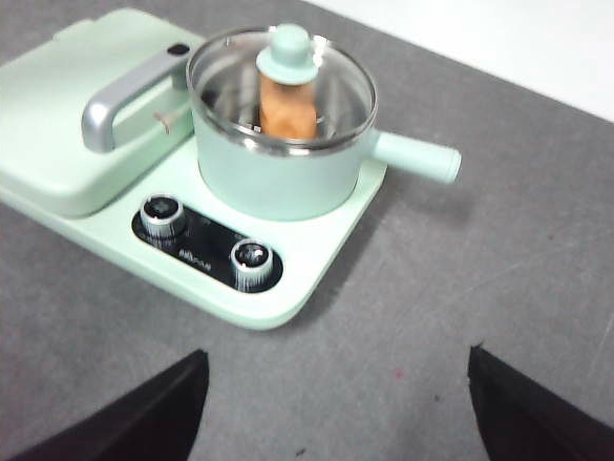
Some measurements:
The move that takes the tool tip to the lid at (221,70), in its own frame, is 10.3 cm to the left, 6.8 cm up and 34.9 cm forward.
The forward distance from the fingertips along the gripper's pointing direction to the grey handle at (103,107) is 28.3 cm.
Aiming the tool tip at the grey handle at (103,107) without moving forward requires 18.3 cm to the left and 4.2 cm up.
